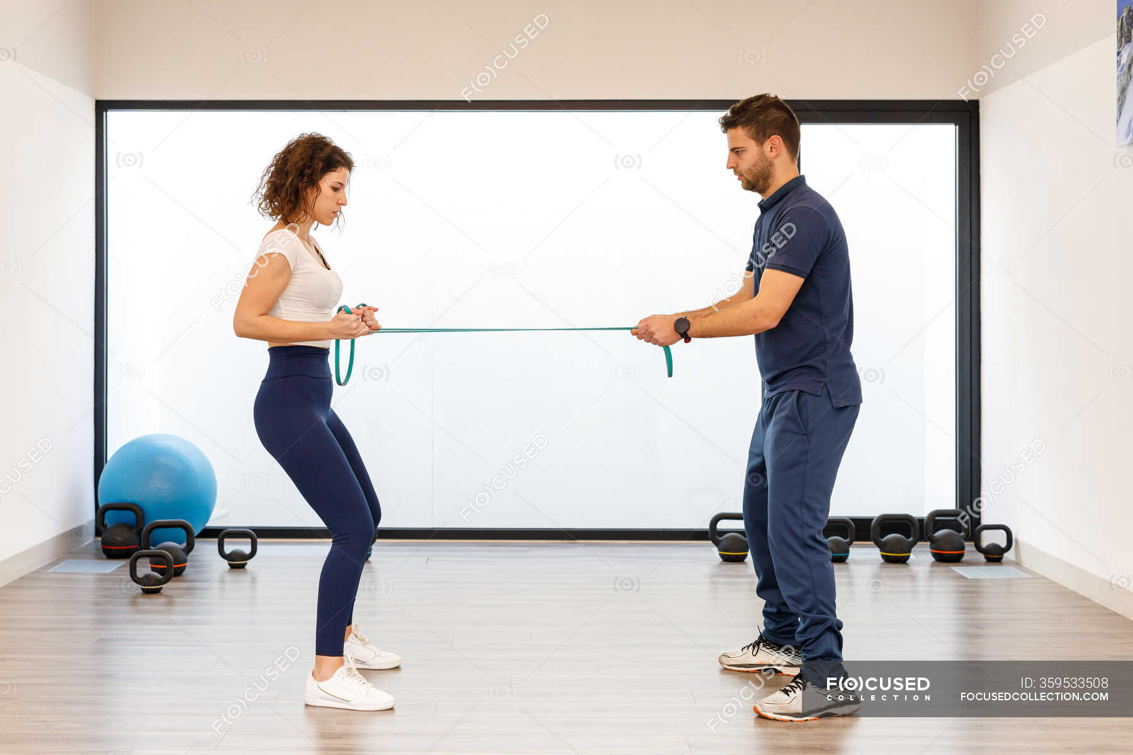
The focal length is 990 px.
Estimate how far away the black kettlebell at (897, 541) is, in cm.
444.9
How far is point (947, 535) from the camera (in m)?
4.473
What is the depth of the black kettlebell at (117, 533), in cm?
441.4
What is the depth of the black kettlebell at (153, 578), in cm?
387.9
